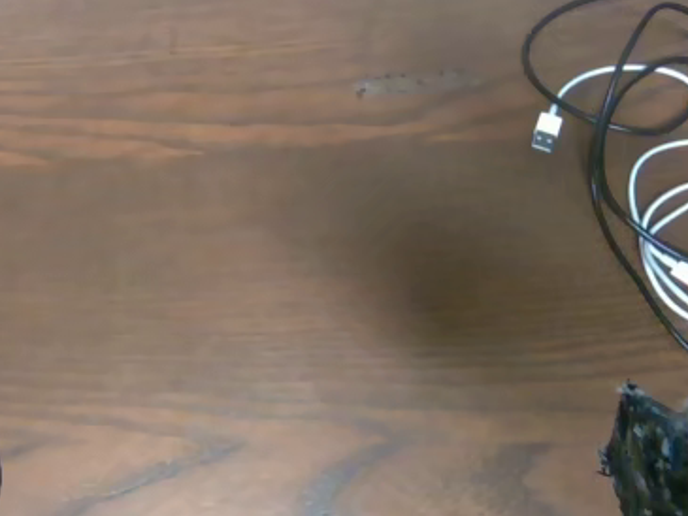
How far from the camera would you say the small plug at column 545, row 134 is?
About 382 mm.
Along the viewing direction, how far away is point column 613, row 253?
Approximately 357 mm.
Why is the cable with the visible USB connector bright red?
It is not red; it is white.
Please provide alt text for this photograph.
Coiled cables and a dark, rough-textured item lie near the right edge of a wooden surface.
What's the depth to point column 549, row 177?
That's 375 mm.
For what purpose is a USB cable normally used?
It is normally used to charge devices or transfer data between them.
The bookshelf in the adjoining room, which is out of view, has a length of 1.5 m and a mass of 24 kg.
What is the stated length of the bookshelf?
1.5 m
